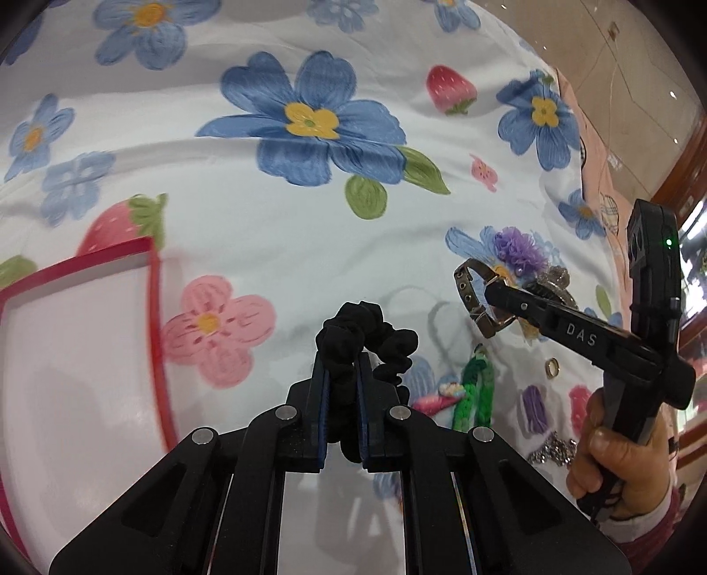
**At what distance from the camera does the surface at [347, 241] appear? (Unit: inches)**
9.1in

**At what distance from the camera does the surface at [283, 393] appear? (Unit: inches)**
6.2in

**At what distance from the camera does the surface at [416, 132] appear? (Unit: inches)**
14.5in

